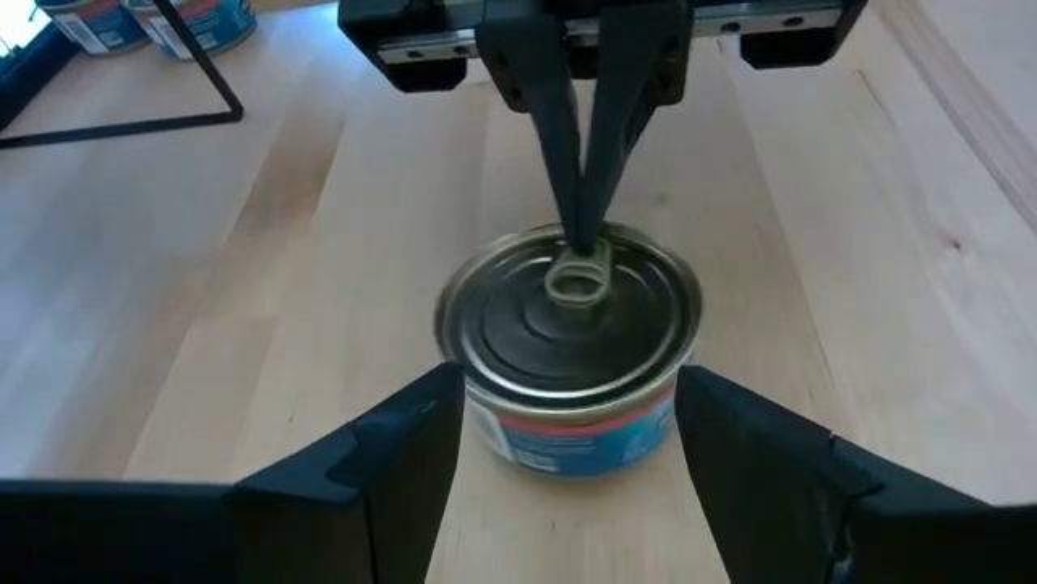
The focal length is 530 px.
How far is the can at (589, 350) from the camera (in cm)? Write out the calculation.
Real size ≈ 7.8 cm
Endpoints: (441, 350), (692, 350)
Size in pixels = 692 - 441 = 251 px
Depth = focal length × real size / size in pixels = 530 × 7.8 / 251 = 16.5 cm
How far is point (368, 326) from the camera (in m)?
0.236
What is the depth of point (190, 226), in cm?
29.5
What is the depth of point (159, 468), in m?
0.212
